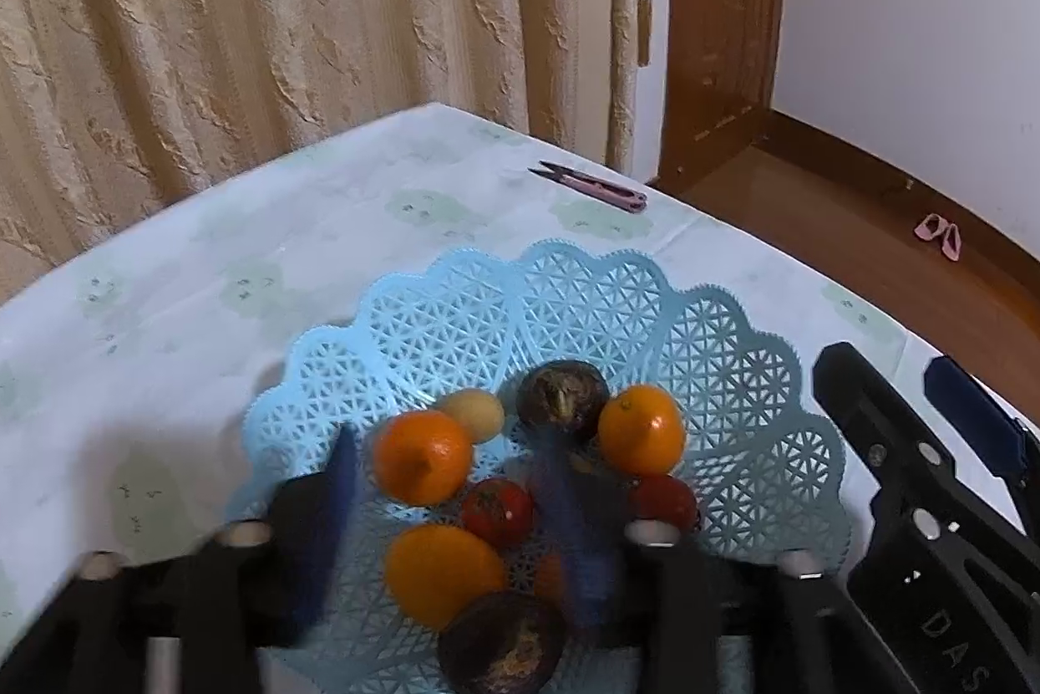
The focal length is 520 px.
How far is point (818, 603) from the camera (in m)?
0.052
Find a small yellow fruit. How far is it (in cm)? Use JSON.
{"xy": [479, 410], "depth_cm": 21.0}
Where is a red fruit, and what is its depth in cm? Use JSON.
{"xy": [497, 509], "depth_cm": 17.1}
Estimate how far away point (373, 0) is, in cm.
65.0
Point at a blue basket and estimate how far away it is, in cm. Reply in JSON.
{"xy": [762, 463], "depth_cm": 16.5}
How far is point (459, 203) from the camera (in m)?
0.373
